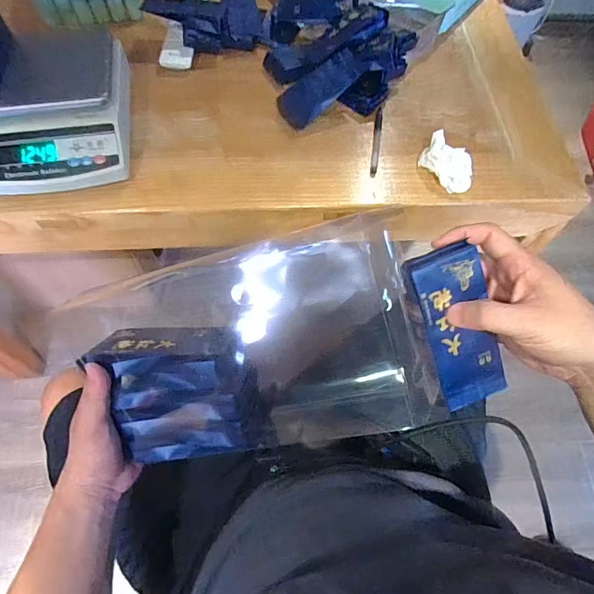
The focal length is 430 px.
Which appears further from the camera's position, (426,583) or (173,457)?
(173,457)

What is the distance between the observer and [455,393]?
35.6 centimetres

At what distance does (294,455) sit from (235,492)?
9.0 cm

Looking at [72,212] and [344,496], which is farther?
[72,212]

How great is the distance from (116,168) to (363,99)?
1.226ft

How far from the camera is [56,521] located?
0.37 meters

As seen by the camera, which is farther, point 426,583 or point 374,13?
point 374,13

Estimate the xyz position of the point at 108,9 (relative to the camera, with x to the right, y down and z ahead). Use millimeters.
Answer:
(-317, -484, 723)

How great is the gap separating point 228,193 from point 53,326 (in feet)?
2.95

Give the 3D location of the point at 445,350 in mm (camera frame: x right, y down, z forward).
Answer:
(119, 43, 345)

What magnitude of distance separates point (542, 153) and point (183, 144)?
544 millimetres

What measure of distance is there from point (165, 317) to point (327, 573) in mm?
1063

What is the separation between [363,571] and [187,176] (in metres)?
0.51

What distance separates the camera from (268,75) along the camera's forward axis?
69.9 centimetres

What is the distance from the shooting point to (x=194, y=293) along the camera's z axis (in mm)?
1246

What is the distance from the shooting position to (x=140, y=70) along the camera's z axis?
68.5cm

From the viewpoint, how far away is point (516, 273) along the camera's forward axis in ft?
1.07

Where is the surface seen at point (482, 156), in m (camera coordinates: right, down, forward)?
(0.281, -0.212, 0.651)

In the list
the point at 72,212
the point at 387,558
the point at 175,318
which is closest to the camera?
the point at 387,558

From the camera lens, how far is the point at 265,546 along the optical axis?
0.34 m

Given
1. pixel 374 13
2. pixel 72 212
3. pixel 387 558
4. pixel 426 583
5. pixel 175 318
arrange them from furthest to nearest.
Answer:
pixel 175 318, pixel 374 13, pixel 72 212, pixel 387 558, pixel 426 583

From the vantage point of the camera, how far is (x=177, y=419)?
1.289 ft

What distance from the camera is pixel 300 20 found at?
718mm
